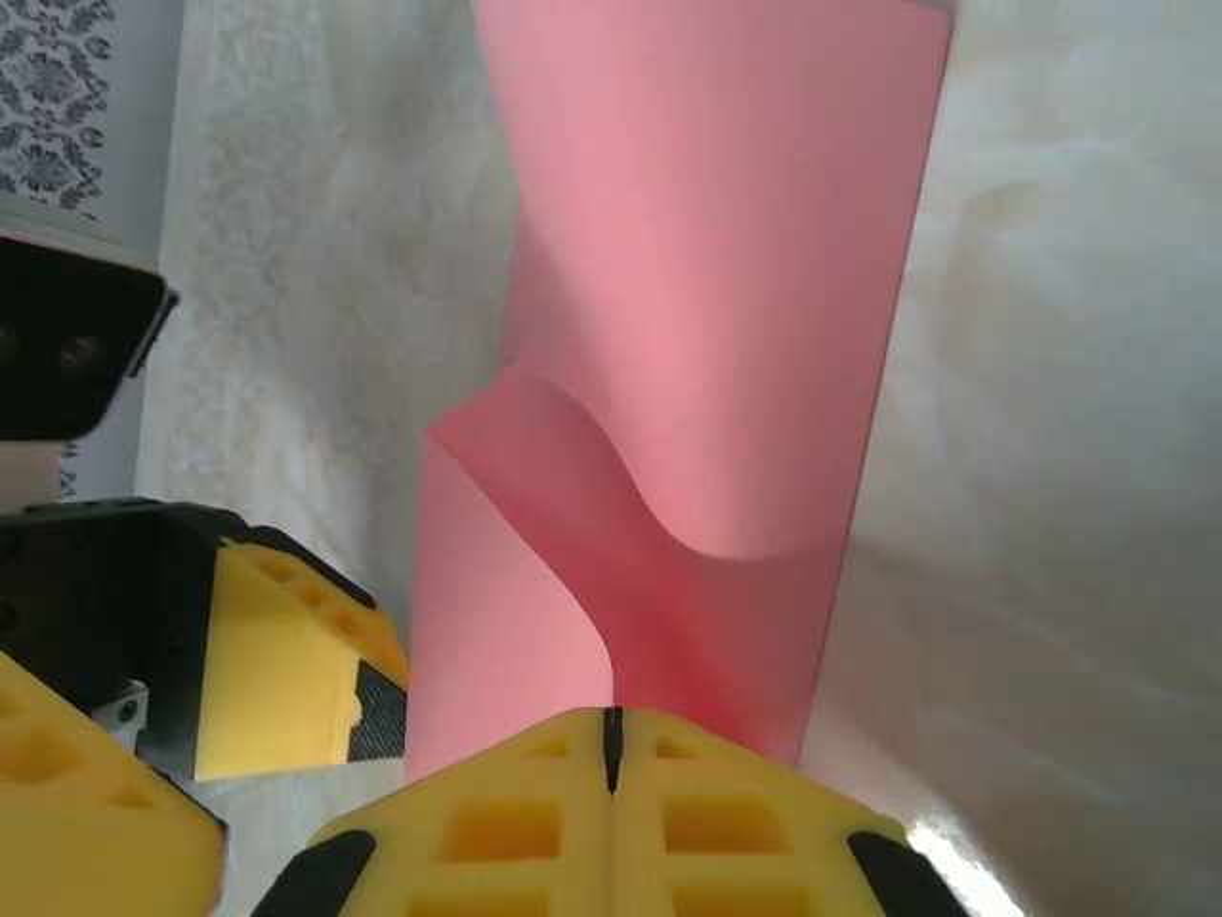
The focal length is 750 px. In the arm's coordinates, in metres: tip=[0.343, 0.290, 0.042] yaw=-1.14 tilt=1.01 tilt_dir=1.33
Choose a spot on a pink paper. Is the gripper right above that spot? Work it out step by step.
Pink paper: pixel (638, 497)
Spot straight below the gripper: (770, 715)
Offset right in the picture ≈ -0.027 m
Offset up in the picture ≈ 0.033 m
Picture right, in the arm's axes = (cos(yaw), sin(yaw)) = (cos(-1.14), sin(-1.14)) = (0.418, -0.909)
Picture up, in the arm's axes = (-sin(yaw), cos(yaw)) = (0.909, 0.418)
Move = offset right × picture right + offset up × picture up = -0.027 × (0.418, -0.909) + 0.033 × (0.909, 0.418) = (0.019, 0.038) m
Goal = tip + move = (0.343, 0.290) + (0.019, 0.038) = (0.362, 0.328) m
Length of the move = √(0.019² + 0.038²) = 0.042 m
Lined up (within 0.02 m)? 0.042 ≥ 0.02, so no
